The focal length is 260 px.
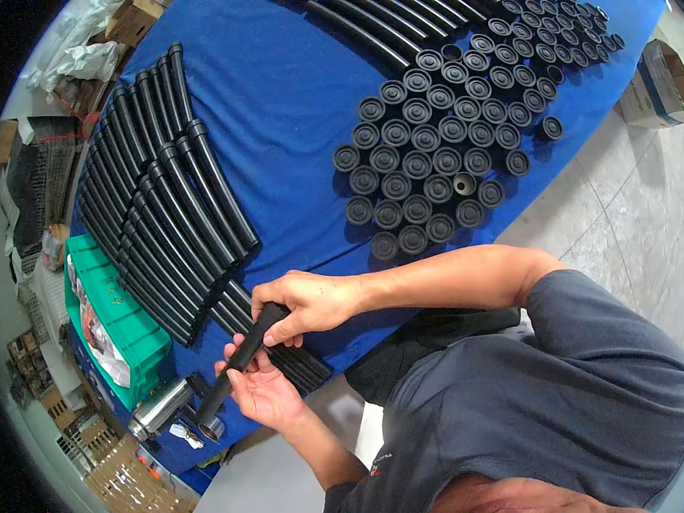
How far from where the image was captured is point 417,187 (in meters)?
0.295

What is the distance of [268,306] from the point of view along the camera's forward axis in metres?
0.291

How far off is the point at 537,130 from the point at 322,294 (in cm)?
35.9

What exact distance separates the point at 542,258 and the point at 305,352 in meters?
0.357

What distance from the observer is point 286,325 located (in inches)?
10.99

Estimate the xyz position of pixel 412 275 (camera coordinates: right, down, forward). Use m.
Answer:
(0.079, 0.022, 0.287)

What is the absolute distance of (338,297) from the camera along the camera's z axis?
28.0 cm

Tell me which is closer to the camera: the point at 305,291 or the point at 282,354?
the point at 305,291

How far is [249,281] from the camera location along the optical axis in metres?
0.402

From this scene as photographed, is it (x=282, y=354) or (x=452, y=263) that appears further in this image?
(x=282, y=354)

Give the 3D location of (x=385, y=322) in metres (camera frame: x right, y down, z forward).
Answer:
(0.063, 0.097, 0.376)

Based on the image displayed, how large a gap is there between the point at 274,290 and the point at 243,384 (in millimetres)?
132

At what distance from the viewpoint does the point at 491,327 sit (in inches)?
15.21

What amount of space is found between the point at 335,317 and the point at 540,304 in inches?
8.74

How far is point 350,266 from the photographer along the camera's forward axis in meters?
0.367

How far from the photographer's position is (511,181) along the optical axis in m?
0.283

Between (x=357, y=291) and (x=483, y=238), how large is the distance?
184mm

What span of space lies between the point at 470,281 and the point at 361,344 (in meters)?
0.198

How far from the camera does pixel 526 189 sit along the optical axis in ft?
0.936

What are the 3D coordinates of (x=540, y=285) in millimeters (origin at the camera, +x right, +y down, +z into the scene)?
(208, 30, 217)
